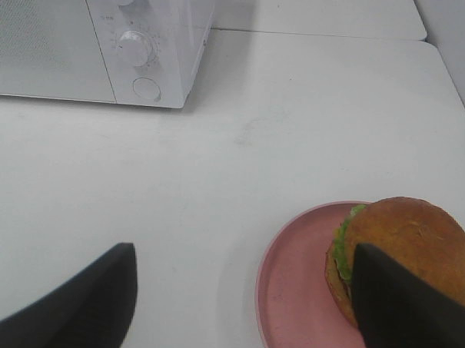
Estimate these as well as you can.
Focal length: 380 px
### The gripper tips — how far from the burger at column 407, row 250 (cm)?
About 16.4 cm

